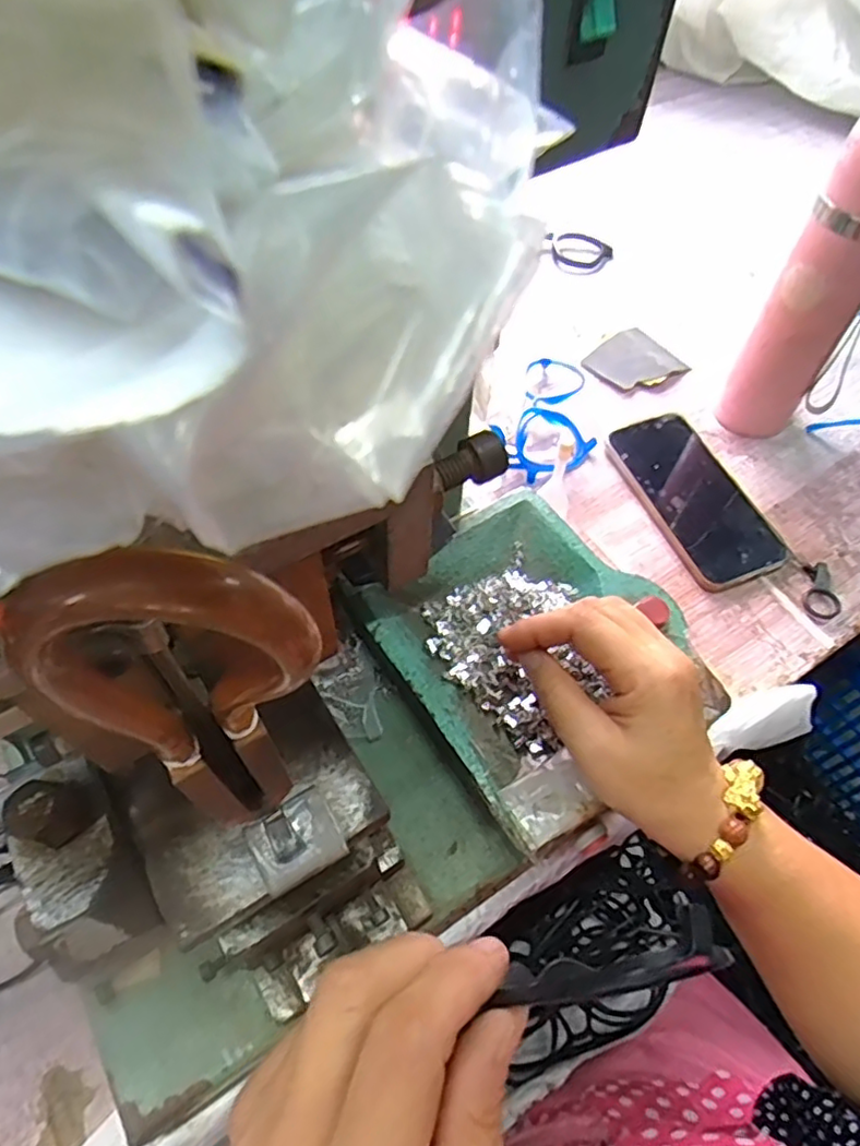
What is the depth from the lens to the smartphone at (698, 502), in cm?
52.8
